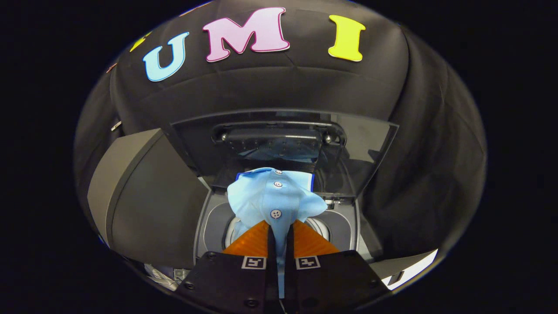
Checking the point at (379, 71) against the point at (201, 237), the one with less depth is the point at (201, 237).
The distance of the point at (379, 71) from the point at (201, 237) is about 99.1 cm.
